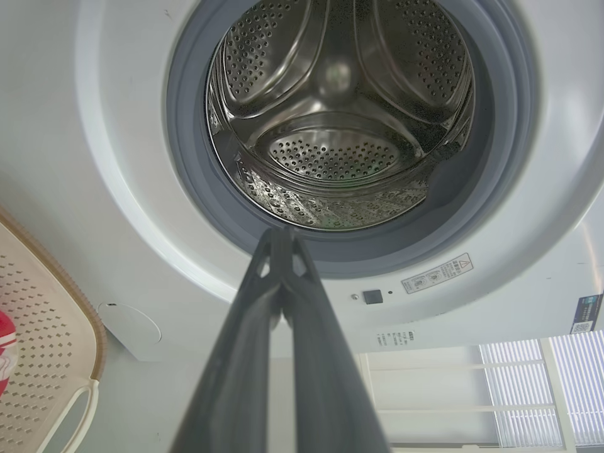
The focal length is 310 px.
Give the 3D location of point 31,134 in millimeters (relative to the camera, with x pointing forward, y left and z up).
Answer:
(314, 295, 101)

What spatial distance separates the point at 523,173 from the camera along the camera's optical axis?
295 millimetres

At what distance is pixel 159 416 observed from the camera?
24.76 inches

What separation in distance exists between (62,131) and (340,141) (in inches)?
20.24

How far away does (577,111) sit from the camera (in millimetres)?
256

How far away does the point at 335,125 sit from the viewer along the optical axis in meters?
0.662

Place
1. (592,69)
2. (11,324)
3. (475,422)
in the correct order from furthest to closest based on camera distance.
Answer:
(475,422) > (11,324) > (592,69)

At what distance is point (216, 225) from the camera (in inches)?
14.90

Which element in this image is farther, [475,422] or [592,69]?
[475,422]

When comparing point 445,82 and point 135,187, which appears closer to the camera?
point 135,187

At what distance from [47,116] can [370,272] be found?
1.298 feet

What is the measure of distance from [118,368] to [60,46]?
1.766ft

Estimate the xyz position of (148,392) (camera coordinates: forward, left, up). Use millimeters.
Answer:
(614, 311, -337)

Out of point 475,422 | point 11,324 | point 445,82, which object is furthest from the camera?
point 475,422

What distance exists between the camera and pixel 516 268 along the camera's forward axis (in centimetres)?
34.4

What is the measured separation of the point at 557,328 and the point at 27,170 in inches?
26.11

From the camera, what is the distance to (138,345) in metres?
0.539

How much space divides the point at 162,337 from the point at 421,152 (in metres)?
0.627

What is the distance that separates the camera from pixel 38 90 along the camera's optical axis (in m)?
0.285

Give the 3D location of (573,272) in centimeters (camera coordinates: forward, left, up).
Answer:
(33.2, -28.6, -4.9)

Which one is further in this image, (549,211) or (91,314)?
(91,314)

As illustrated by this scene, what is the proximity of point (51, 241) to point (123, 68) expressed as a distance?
28.0cm

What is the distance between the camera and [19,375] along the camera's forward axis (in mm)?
378
